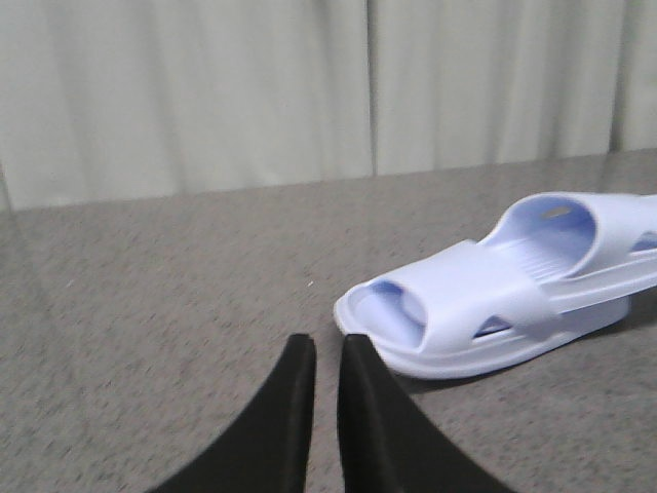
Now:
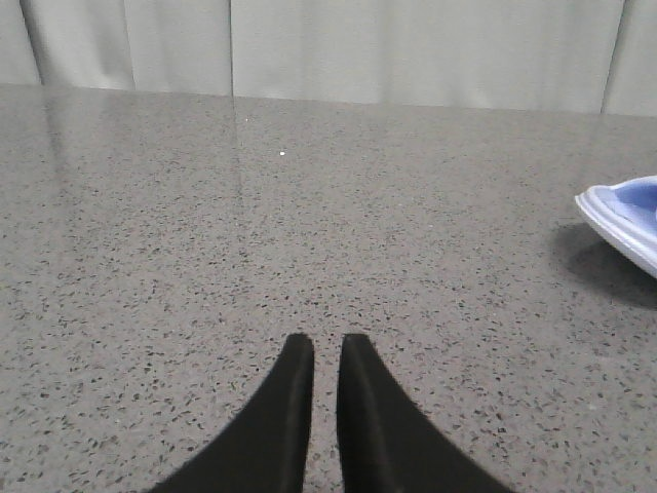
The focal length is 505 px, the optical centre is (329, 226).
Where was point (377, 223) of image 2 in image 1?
[172, 356]
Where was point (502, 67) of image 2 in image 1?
[283, 148]
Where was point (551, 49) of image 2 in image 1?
[321, 129]
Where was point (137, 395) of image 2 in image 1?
out of view
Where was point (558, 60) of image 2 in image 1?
[329, 137]
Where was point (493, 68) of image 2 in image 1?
[275, 150]
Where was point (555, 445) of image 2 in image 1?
out of view
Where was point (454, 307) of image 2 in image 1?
hidden
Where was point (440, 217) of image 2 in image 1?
[234, 332]
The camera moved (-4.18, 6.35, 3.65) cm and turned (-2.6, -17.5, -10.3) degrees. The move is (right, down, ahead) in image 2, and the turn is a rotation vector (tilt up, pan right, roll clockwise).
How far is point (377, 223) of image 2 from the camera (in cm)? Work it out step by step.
Same point in image 1: (172, 356)
Lens distortion: small
Without the rotation = (172, 356) rotated by (2.6, 17.5, 10.3) degrees = (314, 311)
Parallax in y = 311 - 223 = 88 px
Pixels from centre = 311 - 226 = 85 px
Depth = (focal length · move down - pixels from centre · move ahead) / parallax = (505 · 6.35 - 85 · 3.65) / 88 = (3206.75 - 310.25) / 88 = 2896.5 / 88 = 32.9 cm
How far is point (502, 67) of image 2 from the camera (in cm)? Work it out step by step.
Same point in image 1: (283, 148)
Lens distortion: small
Without the rotation = (283, 148) rotated by (2.6, 17.5, 10.3) degrees = (456, 129)
Parallax in y = 129 - 67 = 62 px
Pixels from centre = 129 - 226 = -97 px
Depth = (focal length · move down - pixels from centre · move ahead) / parallax = (505 · 6.35 - (-97) · 3.65) / 62 = (3206.75 - (-354.05)) / 62 = 3560.8 / 62 = 57.4 cm
